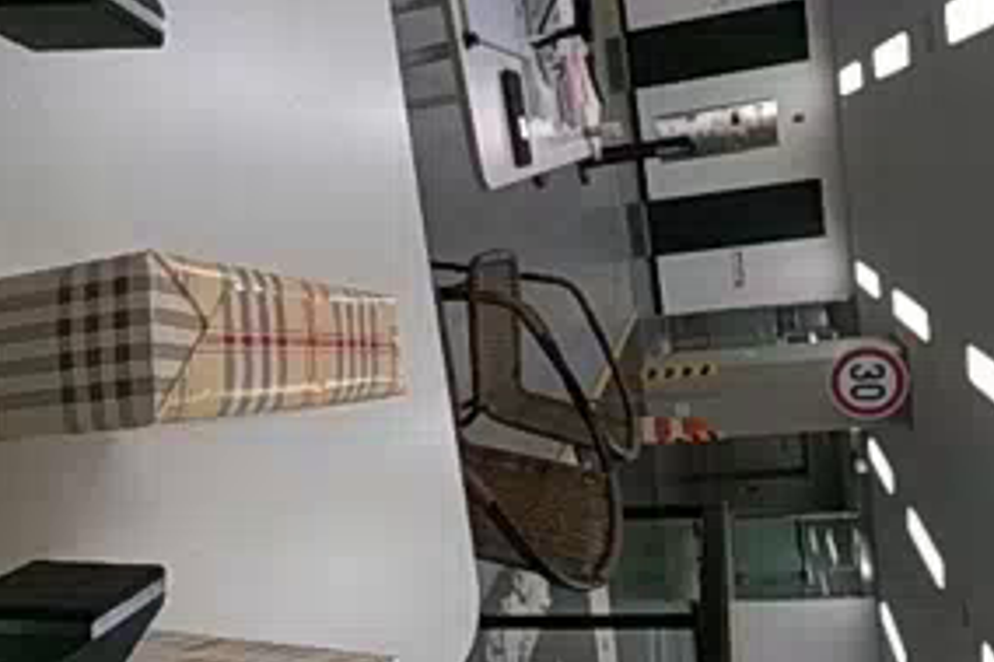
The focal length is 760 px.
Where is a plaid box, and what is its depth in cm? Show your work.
Pixel: (57, 348)
Edges: (128, 252), (148, 426)
Size in pixels = √((148 − 128)² + (426 − 252)²) = 175 px
Real size ≈ 3.1 cm
Depth = focal length × real size ÷ size in pixels = 760 × 3.1 ÷ 175 = 13.5 cm
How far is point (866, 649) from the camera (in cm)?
889.7
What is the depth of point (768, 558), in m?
9.542
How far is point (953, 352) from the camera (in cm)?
578.8
